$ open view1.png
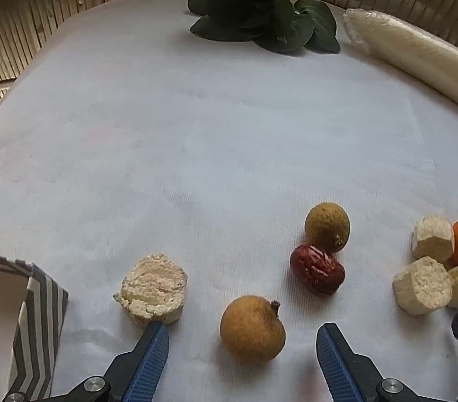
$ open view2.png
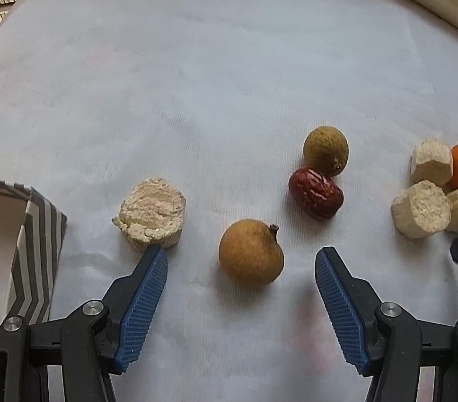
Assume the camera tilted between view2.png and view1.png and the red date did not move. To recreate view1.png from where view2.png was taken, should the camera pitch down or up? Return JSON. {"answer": "up"}
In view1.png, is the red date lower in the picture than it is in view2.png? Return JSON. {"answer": "yes"}
